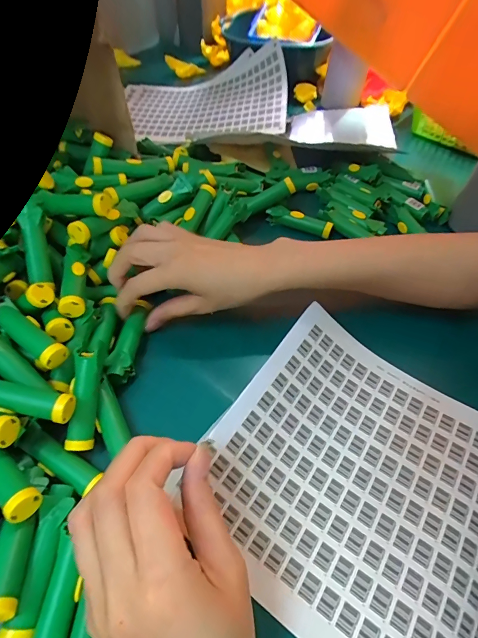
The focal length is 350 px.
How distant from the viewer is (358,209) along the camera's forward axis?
414 millimetres

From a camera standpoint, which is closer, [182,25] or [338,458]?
[338,458]

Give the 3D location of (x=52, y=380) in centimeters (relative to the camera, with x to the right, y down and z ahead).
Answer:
(-14.3, 4.8, 26.9)

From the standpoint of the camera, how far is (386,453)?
268 millimetres

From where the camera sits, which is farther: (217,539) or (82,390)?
(82,390)

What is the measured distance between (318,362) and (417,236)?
0.136 m

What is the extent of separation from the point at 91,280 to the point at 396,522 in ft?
1.052

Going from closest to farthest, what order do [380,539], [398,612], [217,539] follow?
[217,539] → [398,612] → [380,539]

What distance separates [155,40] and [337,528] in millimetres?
1025

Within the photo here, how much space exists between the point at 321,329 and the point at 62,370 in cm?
21.9

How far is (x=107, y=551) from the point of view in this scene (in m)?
0.157

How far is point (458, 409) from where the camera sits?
0.288m

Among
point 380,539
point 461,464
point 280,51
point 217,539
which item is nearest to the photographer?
point 217,539

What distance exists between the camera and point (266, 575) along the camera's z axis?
8.76 inches

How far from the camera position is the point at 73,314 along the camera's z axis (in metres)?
0.287

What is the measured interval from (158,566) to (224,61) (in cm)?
84.5

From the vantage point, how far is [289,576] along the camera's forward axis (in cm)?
22.3

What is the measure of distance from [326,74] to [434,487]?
63.4 centimetres

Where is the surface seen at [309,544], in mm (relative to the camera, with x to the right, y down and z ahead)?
(47, 150, 234)

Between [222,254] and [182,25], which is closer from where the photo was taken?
[222,254]

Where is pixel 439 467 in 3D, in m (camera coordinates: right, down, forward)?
(0.150, 0.112, 0.263)

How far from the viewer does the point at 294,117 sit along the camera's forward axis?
0.567 m

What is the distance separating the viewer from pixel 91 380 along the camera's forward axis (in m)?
0.259
